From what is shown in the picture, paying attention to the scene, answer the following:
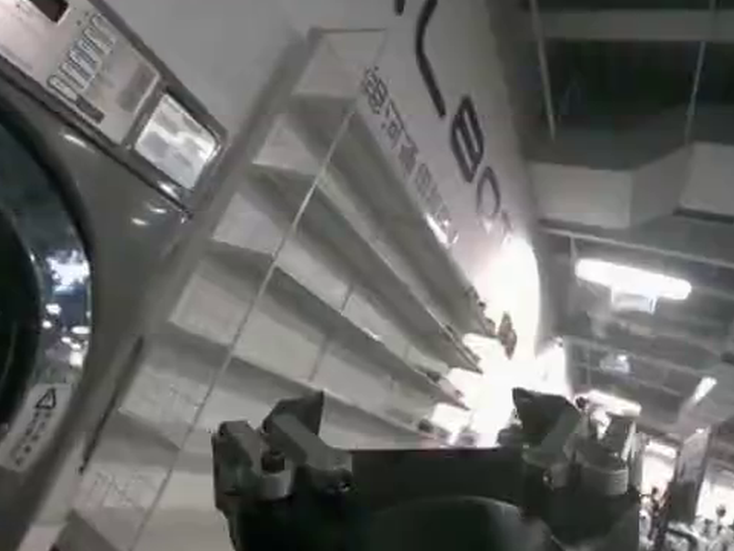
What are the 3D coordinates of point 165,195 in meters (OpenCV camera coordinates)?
(-0.255, -0.102, 0.653)

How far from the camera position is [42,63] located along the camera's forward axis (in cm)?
49.6

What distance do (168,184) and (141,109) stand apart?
96 mm

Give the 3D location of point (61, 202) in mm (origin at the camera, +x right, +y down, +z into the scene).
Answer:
(-326, -78, 552)

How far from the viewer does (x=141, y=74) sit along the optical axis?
0.587 metres

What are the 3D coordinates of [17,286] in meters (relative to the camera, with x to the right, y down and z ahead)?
(-0.371, 0.012, 0.550)

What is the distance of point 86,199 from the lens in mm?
571

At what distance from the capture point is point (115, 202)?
0.600 m

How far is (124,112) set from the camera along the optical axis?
57.7cm

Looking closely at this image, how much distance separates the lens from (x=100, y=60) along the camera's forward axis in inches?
21.37

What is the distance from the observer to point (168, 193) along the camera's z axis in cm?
65.6

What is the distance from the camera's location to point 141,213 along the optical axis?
0.633 metres

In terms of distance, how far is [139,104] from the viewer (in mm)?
593
